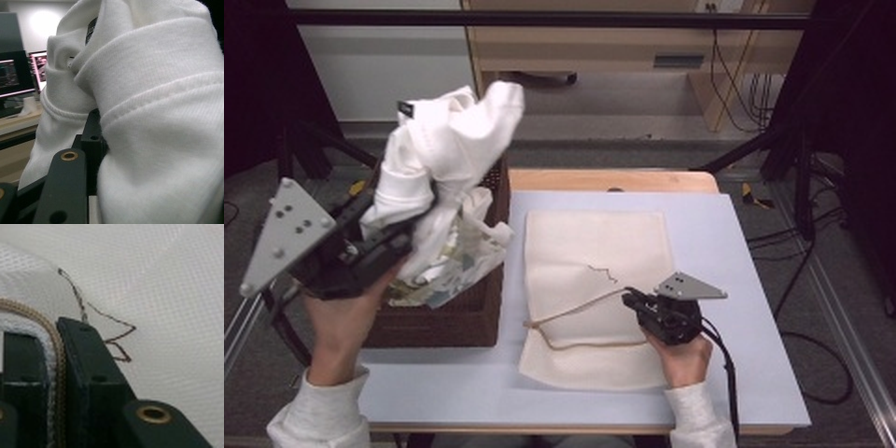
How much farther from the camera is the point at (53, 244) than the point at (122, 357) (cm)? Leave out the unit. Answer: 6.9
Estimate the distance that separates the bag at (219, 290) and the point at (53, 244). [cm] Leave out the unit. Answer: 11.4
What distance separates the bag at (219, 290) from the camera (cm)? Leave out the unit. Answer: 26.3
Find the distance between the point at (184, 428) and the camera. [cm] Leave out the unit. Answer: 7.1
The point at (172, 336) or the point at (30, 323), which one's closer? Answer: point at (30, 323)
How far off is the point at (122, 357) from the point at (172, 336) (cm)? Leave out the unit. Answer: 3.3
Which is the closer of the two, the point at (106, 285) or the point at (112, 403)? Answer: point at (112, 403)
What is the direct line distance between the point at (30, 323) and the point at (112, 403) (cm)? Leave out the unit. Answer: 4.2
